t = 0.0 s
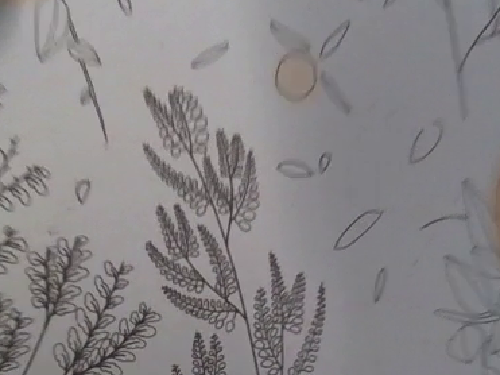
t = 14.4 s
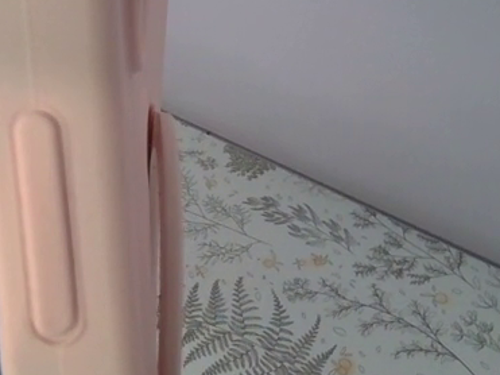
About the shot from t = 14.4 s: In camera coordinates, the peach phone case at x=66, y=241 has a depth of 4.3cm.
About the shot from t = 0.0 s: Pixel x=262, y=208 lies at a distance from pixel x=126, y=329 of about 3.6cm.
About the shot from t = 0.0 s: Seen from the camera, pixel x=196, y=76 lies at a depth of 11.4cm.
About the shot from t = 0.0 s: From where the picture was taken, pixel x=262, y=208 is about 12.0cm away.
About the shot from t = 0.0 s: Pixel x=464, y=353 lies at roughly 14.1cm from the camera.
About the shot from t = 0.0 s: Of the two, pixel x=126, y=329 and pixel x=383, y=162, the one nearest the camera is pixel x=126, y=329.
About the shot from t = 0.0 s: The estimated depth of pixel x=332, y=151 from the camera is 12.6cm.
